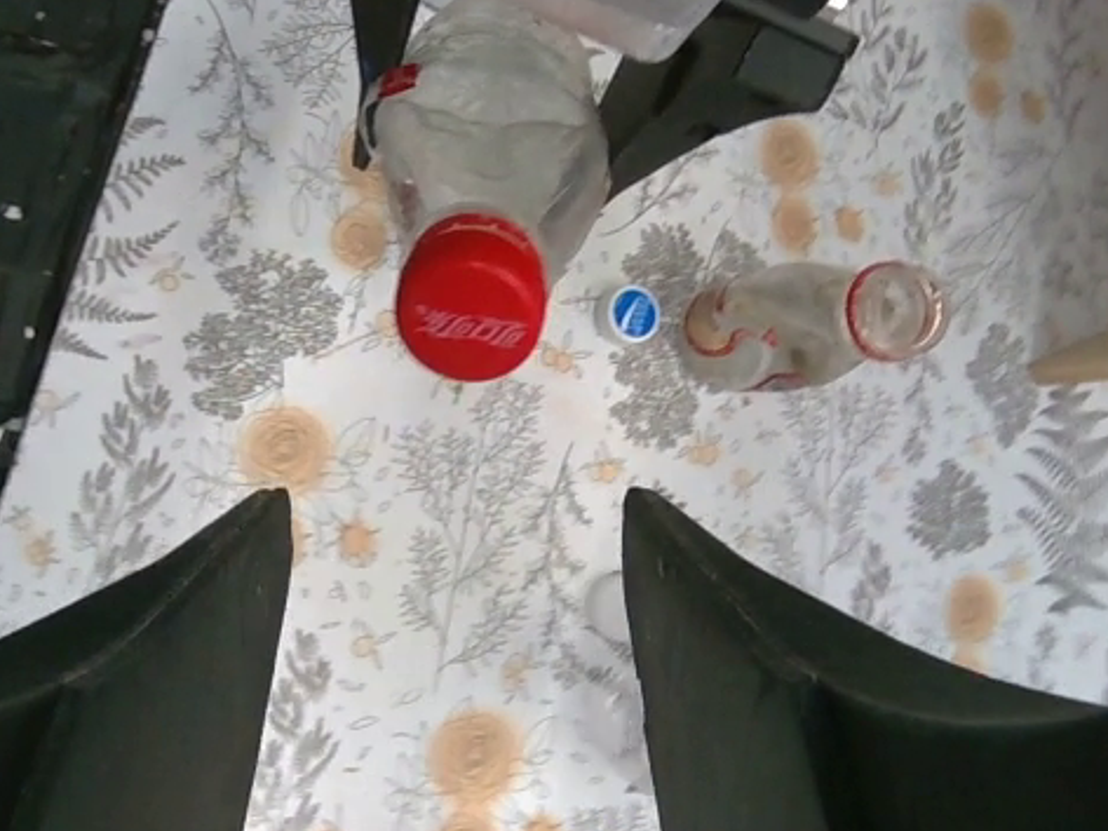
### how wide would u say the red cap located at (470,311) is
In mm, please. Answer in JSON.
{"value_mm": 28}

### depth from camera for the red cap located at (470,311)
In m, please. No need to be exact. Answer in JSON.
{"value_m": 0.18}

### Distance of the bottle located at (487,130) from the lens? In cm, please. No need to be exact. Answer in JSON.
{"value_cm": 22}

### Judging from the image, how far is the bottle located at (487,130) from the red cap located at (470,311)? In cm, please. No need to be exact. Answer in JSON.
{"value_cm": 7}

